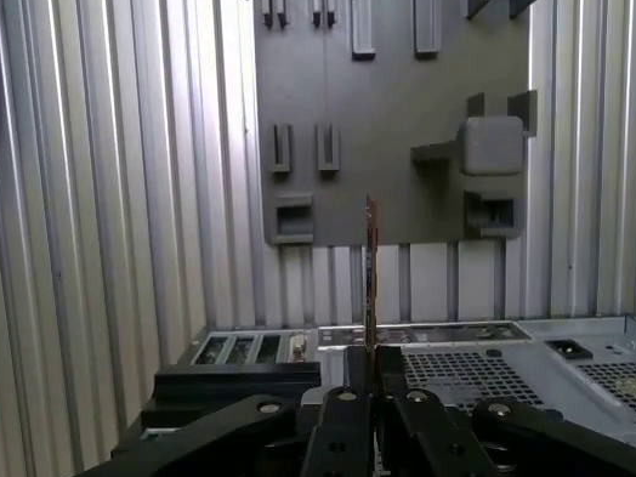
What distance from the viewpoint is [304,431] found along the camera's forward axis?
0.364ft

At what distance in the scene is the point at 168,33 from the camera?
0.36 meters

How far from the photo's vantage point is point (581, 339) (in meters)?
0.37

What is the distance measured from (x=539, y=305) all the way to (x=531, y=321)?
1.6 cm

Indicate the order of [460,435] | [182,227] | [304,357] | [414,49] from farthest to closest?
[182,227], [414,49], [304,357], [460,435]

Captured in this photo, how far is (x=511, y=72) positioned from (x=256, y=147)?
204 mm

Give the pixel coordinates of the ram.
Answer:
(369, 257)

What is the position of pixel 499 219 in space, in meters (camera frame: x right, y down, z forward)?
(0.137, -0.015, 0.356)

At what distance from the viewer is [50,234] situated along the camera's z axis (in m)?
0.38

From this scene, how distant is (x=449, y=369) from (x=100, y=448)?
299mm

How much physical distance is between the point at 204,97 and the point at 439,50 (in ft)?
0.59

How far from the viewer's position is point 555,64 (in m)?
0.36

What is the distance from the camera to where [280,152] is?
35.1cm

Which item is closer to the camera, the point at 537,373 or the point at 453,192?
the point at 537,373

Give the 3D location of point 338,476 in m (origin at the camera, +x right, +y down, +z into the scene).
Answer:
(0.003, 0.040, 0.081)

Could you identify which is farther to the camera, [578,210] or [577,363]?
[578,210]

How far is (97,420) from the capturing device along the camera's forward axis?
1.316 ft

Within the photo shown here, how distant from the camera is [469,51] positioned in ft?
1.17
